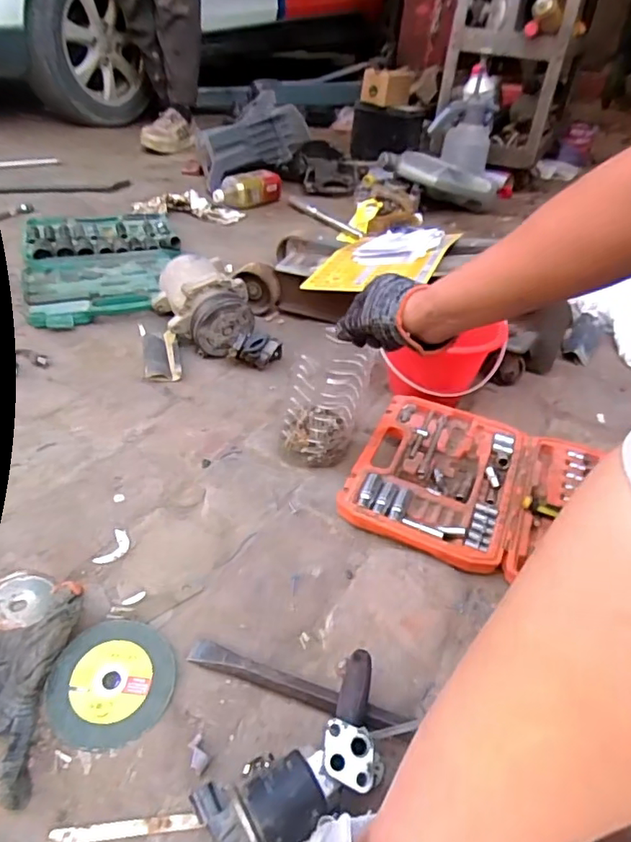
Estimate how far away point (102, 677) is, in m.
0.466
